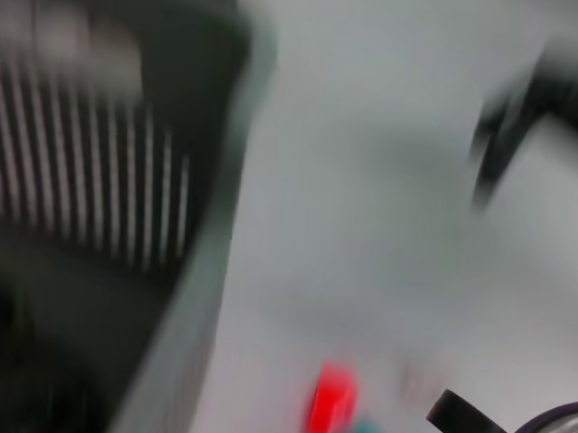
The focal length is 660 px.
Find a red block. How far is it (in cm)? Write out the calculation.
Position in the image: (330, 415)
Edge pixels: (312, 402), (353, 414)
Size in pixels = √((353 - 312)² + (414 - 402)²) = 43 px
Real size ≈ 2.4 cm
Distance from the camera = focal length × real size / size in pixels = 660 × 2.4 / 43 = 36.8 cm
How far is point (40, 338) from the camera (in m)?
0.37
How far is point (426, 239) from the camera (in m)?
0.47
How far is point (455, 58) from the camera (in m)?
0.62
